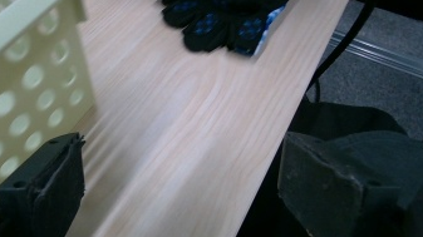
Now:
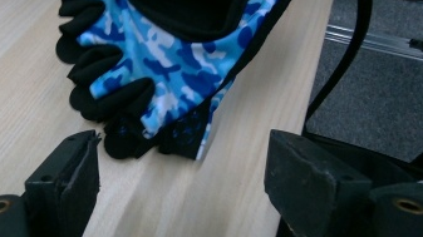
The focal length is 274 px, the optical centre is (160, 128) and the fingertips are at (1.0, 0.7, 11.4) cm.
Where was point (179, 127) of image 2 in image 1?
[244, 28]
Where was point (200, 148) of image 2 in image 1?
[258, 46]
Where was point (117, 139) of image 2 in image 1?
[194, 37]
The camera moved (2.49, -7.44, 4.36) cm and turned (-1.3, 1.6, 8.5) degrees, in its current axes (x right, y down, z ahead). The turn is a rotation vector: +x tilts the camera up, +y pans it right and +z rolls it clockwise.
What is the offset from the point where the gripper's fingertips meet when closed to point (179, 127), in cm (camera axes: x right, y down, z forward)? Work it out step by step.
In image 1: (244, 28)
Lens distortion: small
Corrected for the turn = (244, 28) rotated by (1.3, -1.6, -8.5) degrees = (220, 11)
Disparity in y = 11 - 127 = -116 px
Pixels from centre = 11 - 128 = -117 px
Depth = (focal length * move down - pixels from centre * move ahead) / disparity = (274 * (-7.44) - (-117) * 4.36) / (-116) = (-2038.56 - (-510.12)) / (-116) = -1528.44 / (-116) = 13.2 cm
Right of the camera = (x - centre x) * depth / focal length = (179 - 160) * 13.2 / 274 = 0.9 cm
Down from the camera = (y - centre y) * depth / focal length = (127 - 128) * 13.2 / 274 = 0.0 cm
Offset = (right, down, depth) - fingertips = (0.9, 0.0, 13.2) - (1.0, 0.7, 11.4) = (-0.1, -0.7, 1.8) cm
Would the fingertips close on that exact spot? no
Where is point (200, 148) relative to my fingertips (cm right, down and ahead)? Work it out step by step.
In image 1: (258, 46)
Lens distortion: small
Corrected for the turn = (258, 46) rotated by (1.3, -1.6, -8.5) degrees = (237, 27)
Disparity in y = 27 - 148 = -121 px
Pixels from centre = 27 - 128 = -101 px
Depth = (focal length * move down - pixels from centre * move ahead) / disparity = (274 * (-7.44) - (-101) * 4.36) / (-121) = (-2038.56 - (-440.36)) / (-121) = -1598.2 / (-121) = 13.2 cm
Right of the camera = (x - centre x) * depth / focal length = (200 - 160) * 13.2 / 274 = 1.9 cm
Down from the camera = (y - centre y) * depth / focal length = (148 - 128) * 13.2 / 274 = 1.0 cm
Offset = (right, down, depth) - fingertips = (1.9, 1.0, 13.2) - (1.0, 0.7, 11.4) = (0.9, 0.3, 1.8) cm
Would the fingertips close on that exact spot? no
